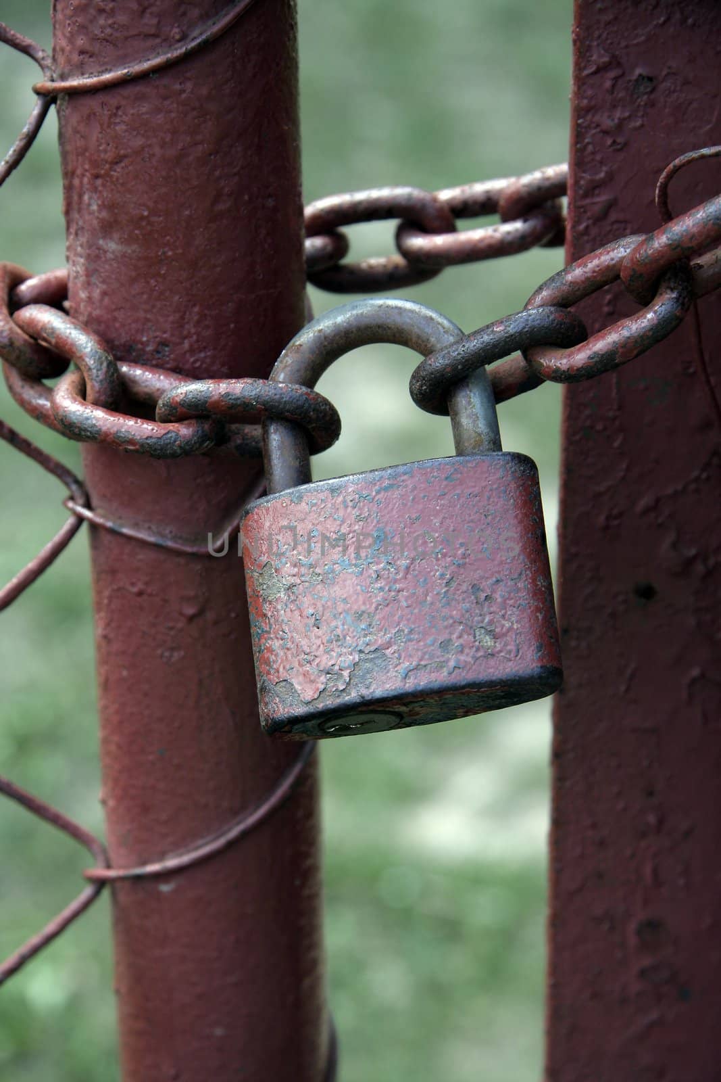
The length of the padlock is about 72 millimetres.
The Euclidean distance from the padlock seen at (394, 562) to the padlock shackle seen at (371, 333) measures 42 millimetres.
In reality, the padlock is 51 millimetres wide.
The width across the padlock shackle works out to 40 millimetres.
